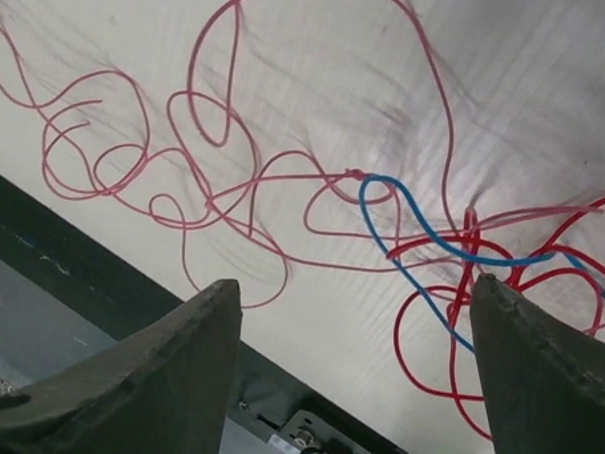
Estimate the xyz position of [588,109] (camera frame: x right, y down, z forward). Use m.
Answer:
(0.077, -0.031, 0.146)

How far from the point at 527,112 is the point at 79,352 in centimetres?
49.9

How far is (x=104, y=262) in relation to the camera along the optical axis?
0.380 meters

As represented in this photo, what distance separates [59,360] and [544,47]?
1.928 ft

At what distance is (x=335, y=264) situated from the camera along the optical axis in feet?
0.823

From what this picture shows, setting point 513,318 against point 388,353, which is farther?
point 388,353

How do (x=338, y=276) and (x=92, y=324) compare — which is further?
(x=92, y=324)

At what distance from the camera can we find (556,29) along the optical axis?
0.450 feet

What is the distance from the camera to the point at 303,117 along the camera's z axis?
0.667ft

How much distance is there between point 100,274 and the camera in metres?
0.395

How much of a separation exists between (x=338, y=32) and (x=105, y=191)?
18.5 centimetres

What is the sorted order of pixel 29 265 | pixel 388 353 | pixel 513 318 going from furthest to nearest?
pixel 29 265 > pixel 388 353 > pixel 513 318

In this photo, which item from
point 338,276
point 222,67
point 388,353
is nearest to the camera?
point 222,67

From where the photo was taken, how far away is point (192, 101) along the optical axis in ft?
0.752

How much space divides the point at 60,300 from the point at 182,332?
40.8 cm

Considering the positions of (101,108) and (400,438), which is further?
(400,438)

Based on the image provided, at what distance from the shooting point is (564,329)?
100 mm

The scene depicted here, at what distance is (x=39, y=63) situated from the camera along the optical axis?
268 mm

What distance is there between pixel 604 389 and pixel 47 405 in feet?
0.234

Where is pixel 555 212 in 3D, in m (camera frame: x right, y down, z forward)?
(0.079, -0.005, 0.173)

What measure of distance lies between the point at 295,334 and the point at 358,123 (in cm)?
15.4

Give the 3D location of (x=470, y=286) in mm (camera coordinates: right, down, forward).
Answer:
(65, 23, 216)

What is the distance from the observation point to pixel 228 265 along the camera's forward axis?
0.300m
